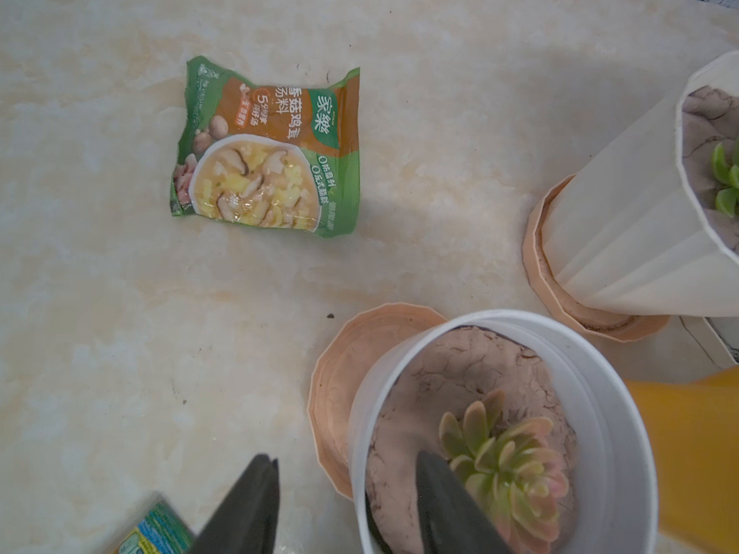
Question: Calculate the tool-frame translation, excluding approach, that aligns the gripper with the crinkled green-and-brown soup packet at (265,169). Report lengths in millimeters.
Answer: 56 to the left, 43 up

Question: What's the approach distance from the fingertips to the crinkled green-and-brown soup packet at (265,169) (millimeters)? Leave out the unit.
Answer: 201

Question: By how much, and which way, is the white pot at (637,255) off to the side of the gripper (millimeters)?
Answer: 167 to the right

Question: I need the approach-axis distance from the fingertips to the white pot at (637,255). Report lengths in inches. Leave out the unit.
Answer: 4.2

